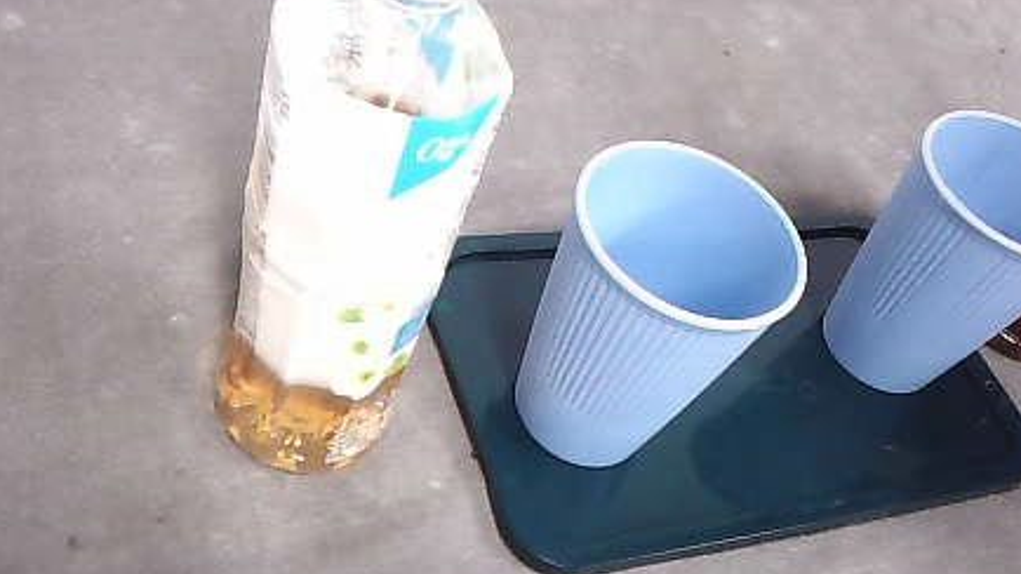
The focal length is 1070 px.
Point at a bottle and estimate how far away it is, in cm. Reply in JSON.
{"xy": [386, 71], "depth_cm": 25.4}
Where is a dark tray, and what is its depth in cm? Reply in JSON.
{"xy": [789, 448], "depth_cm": 45.2}
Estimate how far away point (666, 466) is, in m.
0.43
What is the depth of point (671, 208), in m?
0.39
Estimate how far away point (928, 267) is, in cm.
42.7
